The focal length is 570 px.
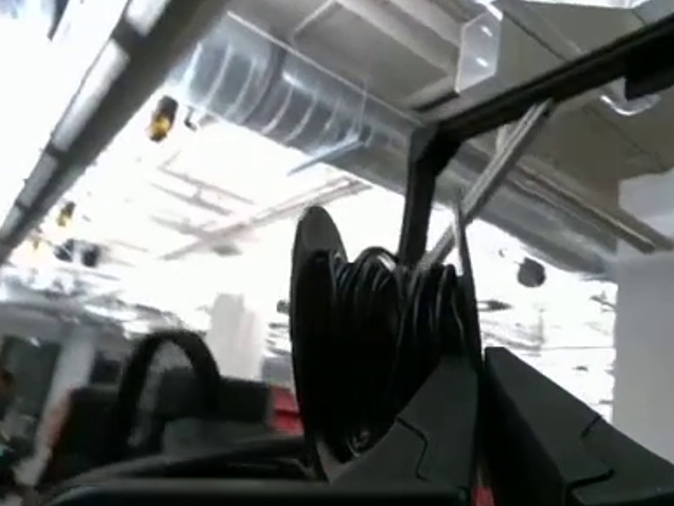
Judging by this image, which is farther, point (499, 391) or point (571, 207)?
point (571, 207)

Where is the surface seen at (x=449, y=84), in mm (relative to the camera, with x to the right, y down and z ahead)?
(577, -858, 2879)

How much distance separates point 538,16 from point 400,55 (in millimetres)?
1148

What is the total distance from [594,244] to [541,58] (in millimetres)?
2245

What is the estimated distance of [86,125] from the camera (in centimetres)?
237.7

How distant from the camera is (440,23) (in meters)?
2.42

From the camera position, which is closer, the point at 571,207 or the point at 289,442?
the point at 289,442

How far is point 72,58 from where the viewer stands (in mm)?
2532

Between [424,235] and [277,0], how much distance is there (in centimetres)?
214.8

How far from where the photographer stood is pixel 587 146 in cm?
349.9

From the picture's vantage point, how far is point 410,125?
3.04 meters

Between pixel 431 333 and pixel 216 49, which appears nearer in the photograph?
pixel 431 333

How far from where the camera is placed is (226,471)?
0.21m

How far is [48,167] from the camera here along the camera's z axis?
292.5 centimetres

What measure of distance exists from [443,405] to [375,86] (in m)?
3.09

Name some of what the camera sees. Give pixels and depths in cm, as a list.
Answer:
- coil (366,349): 11.5 cm

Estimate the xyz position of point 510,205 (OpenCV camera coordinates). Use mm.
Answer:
(1126, -307, 3578)

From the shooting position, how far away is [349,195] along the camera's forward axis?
3905 mm
